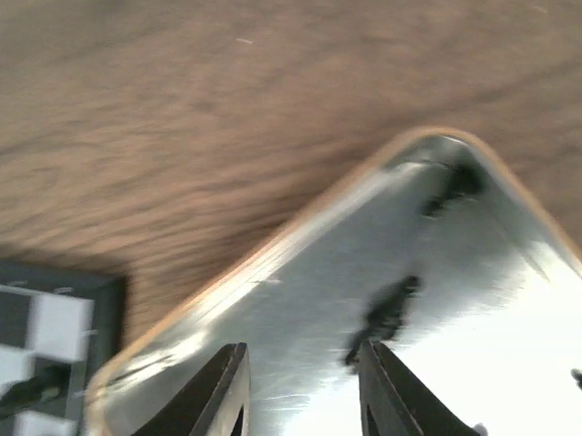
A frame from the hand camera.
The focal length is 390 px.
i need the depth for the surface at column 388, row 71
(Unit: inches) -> 7.8
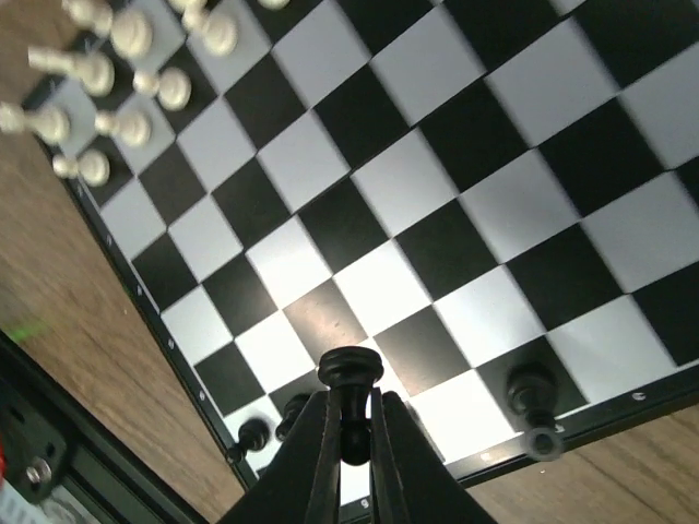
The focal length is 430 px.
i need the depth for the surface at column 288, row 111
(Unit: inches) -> 7.2
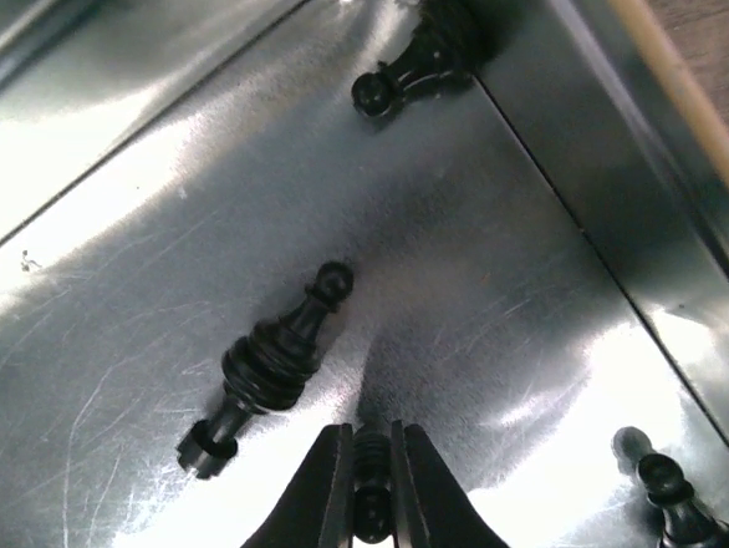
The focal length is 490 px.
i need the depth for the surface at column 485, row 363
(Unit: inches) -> 4.1
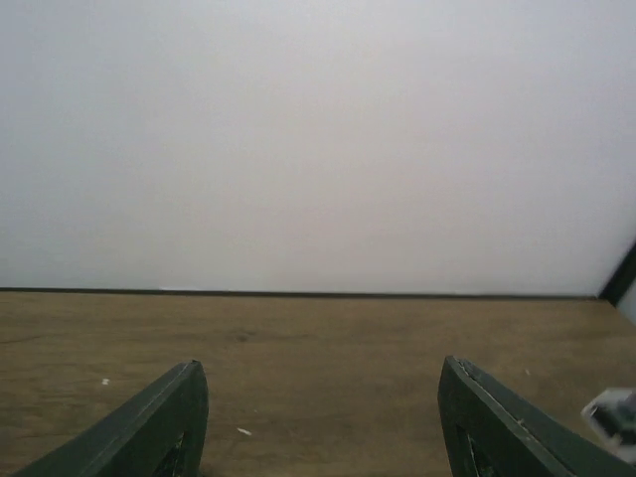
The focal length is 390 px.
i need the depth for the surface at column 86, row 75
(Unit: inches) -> 18.3
